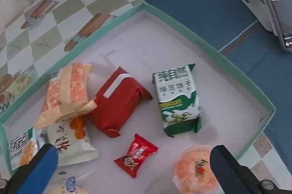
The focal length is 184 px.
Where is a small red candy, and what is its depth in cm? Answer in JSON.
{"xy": [136, 155], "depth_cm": 17.8}
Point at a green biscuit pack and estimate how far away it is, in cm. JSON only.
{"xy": [178, 104], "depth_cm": 17.7}
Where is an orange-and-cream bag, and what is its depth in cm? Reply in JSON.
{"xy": [66, 96], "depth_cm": 17.1}
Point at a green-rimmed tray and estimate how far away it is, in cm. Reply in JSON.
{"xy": [212, 58], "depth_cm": 20.3}
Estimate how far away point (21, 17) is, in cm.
35.8
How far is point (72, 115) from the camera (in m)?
0.178
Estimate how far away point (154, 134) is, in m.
0.196
